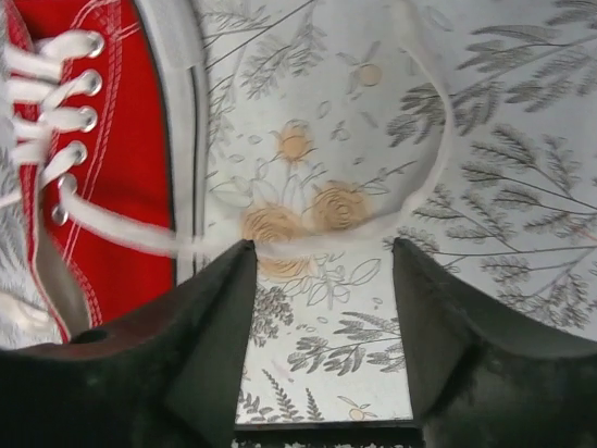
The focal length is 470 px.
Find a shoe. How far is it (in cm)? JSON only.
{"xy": [102, 51], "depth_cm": 20.0}
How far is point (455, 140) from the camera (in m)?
0.190
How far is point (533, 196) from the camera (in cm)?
18.4
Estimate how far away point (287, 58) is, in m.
0.209
